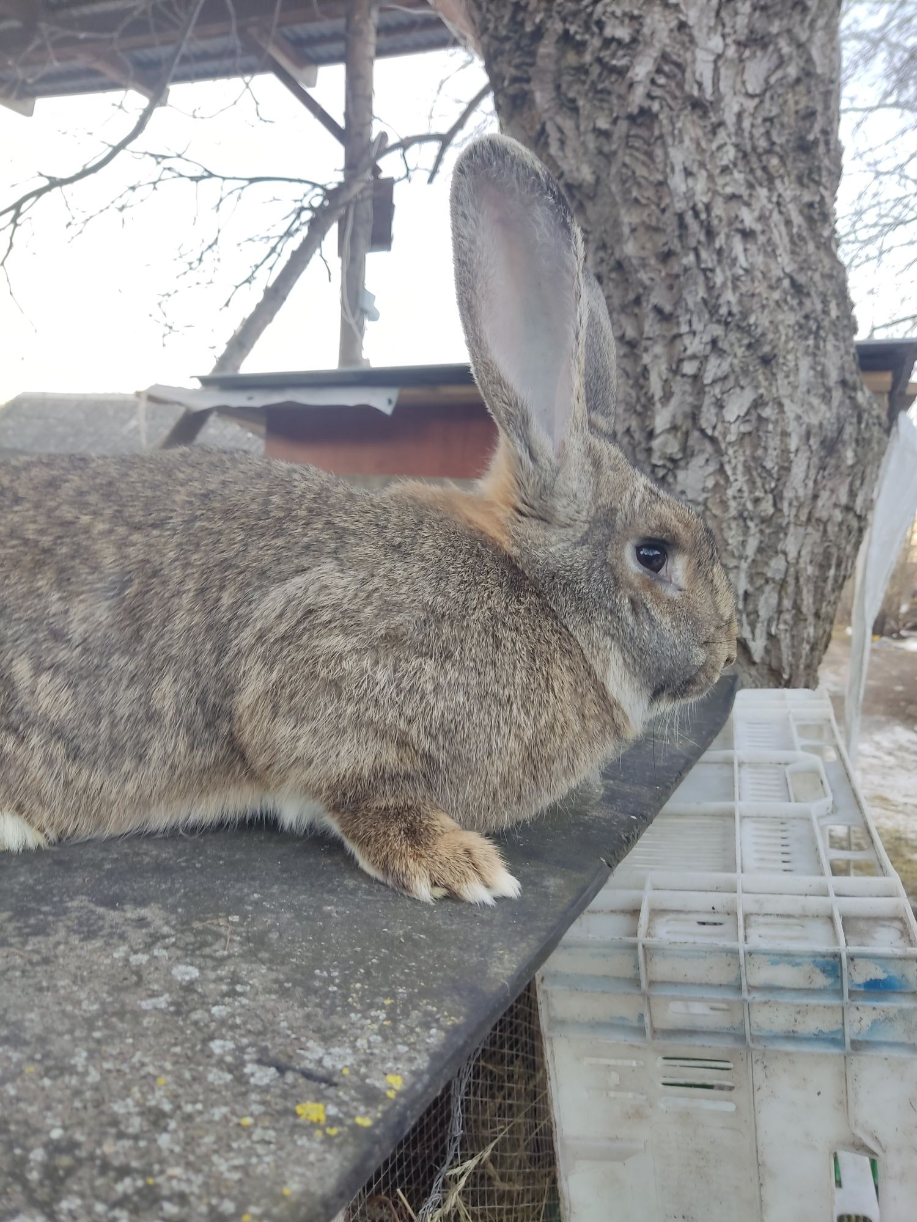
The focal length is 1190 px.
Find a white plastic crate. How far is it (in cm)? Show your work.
Pixel: (765, 803)
Opposite edges: (614, 876), (851, 771)
Span in pixels = sqrt((851 - 614)^2 + (876 - 771)^2) = 259 px
Real span: about 27.0 cm
Depth = focal length * real span / span in pixels = 1190 * 27.0 / 259 = 124.1 cm
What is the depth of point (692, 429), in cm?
159.0
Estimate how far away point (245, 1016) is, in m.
0.830
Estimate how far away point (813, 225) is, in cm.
161.3
